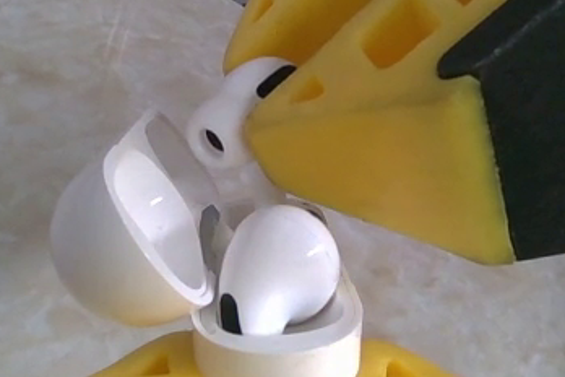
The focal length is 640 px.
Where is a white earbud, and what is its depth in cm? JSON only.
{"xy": [281, 265], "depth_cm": 7.7}
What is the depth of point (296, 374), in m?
0.071
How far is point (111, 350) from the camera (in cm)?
34.7
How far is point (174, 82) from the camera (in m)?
0.589
